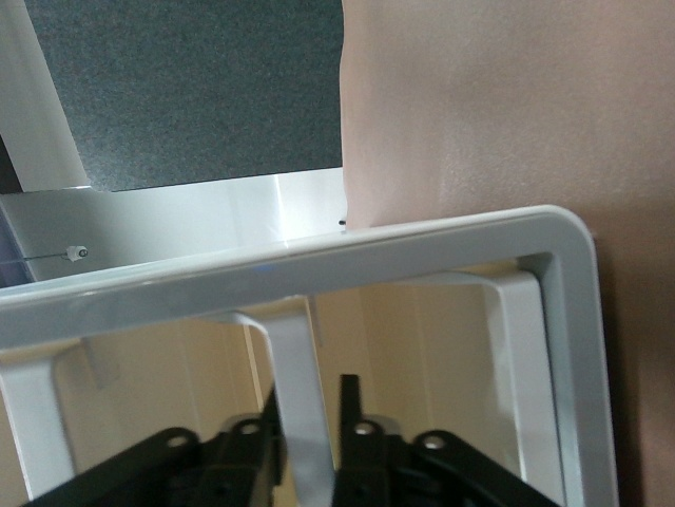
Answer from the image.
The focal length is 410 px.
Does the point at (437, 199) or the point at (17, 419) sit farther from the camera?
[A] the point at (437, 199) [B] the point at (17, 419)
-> A
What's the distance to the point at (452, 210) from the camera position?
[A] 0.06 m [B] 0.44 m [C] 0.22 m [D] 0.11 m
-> C
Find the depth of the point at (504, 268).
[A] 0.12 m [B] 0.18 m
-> A
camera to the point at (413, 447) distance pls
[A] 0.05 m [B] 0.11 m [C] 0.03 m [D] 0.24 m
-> B
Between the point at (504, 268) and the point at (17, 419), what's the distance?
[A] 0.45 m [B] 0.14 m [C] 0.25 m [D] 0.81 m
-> B
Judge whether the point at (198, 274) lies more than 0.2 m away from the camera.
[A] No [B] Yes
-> A
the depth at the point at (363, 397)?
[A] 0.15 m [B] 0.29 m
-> B
